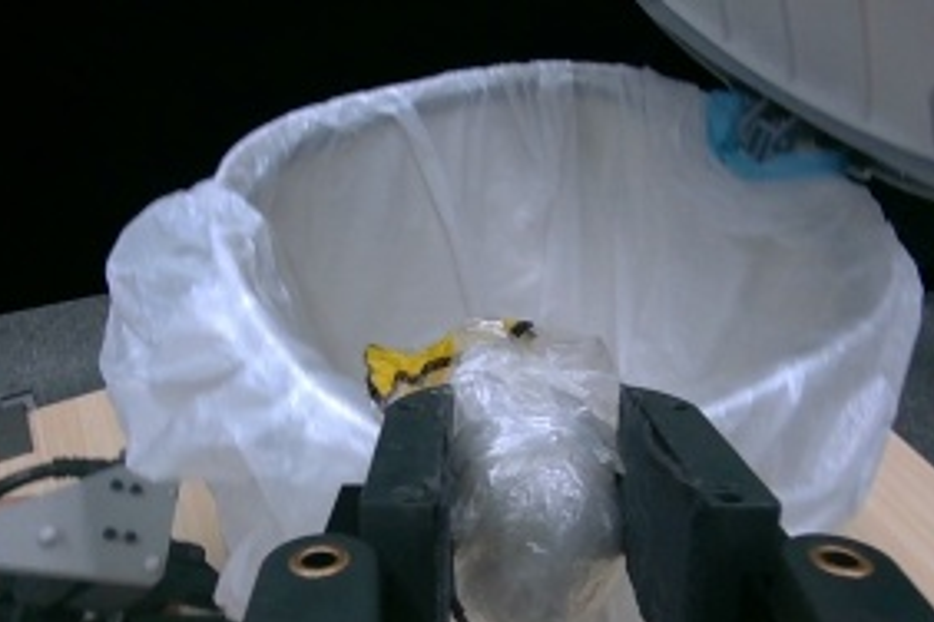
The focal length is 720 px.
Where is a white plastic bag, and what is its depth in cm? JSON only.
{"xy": [505, 190], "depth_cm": 31.7}
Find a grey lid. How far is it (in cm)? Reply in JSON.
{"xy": [925, 77], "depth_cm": 18.7}
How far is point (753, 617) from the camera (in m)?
0.076
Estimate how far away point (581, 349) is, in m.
0.126
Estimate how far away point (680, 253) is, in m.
0.296
